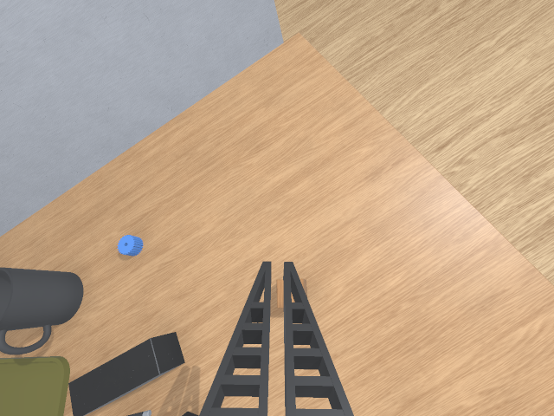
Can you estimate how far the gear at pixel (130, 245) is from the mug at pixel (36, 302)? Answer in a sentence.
The distance separating the mug at pixel (36, 302) and the gear at pixel (130, 245) is roughly 146 mm.
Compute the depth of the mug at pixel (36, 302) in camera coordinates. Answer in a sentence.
The z-distance from the camera to the mug at pixel (36, 302) is 397 mm.
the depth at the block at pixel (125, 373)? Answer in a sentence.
The distance between the lens and the block at pixel (125, 373) is 349 mm.
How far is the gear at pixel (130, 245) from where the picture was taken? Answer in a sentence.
The picture puts the gear at pixel (130, 245) at a depth of 452 mm.
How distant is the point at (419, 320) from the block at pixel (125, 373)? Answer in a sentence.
Measured in 3D, the distance from the block at pixel (125, 373) to the point at (419, 320) is 394 mm.
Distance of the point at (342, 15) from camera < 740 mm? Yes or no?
No.
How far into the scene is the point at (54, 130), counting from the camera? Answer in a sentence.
The point at (54, 130) has a depth from the camera of 559 mm.
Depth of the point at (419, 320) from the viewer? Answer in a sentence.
The point at (419, 320) has a depth from the camera of 344 mm.
